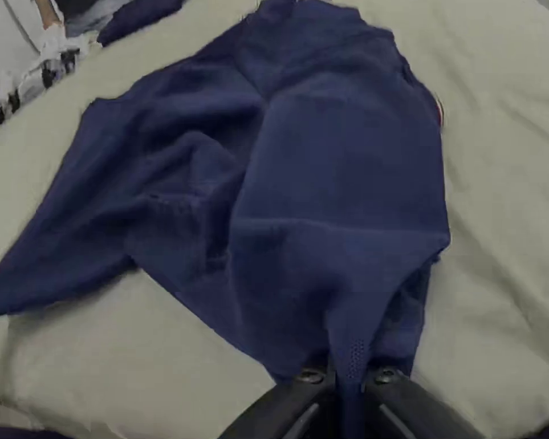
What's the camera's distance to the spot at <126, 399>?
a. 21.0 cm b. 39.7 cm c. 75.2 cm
a.

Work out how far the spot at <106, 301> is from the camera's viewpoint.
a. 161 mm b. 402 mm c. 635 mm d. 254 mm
d.

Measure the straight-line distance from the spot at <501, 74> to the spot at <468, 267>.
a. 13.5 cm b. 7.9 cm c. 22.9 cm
c.

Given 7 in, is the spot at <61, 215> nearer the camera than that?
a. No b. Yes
a.

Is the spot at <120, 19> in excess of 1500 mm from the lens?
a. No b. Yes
a.

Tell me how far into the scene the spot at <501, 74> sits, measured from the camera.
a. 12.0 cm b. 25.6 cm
b.

